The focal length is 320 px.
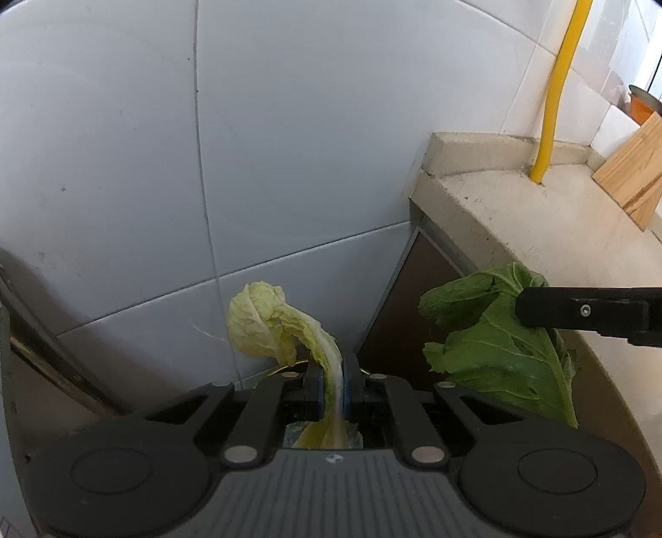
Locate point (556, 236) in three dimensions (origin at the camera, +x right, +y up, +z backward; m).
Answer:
(0.233, 0.037, -0.270)

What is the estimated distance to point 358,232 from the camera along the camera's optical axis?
12.72 inches

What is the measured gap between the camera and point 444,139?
0.865 feet

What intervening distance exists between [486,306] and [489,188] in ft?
0.596

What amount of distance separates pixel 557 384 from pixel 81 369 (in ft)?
1.181

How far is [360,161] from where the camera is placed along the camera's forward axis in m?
0.252

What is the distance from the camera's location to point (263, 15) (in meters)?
0.129

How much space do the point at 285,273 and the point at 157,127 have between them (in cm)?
19.2

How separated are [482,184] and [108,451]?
350mm

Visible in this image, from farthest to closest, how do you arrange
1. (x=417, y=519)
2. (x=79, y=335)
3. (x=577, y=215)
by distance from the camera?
(x=577, y=215) → (x=79, y=335) → (x=417, y=519)

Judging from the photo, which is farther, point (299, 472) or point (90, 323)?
point (90, 323)

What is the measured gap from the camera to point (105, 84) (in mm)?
112

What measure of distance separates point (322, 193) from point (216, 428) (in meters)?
0.215

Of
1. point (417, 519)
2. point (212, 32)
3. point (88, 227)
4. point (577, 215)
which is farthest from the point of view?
point (577, 215)

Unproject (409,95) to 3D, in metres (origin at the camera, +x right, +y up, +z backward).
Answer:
(0.061, 0.138, -0.220)

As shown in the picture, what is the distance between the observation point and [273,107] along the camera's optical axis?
179mm

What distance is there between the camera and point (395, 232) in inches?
14.03

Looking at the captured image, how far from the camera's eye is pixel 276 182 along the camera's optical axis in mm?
226

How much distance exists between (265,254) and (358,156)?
0.377ft

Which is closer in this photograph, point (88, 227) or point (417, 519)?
point (417, 519)

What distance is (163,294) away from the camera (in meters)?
0.243

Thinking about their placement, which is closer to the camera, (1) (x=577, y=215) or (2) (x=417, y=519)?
(2) (x=417, y=519)

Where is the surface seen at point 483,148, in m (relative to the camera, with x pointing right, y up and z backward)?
(0.160, 0.130, -0.294)
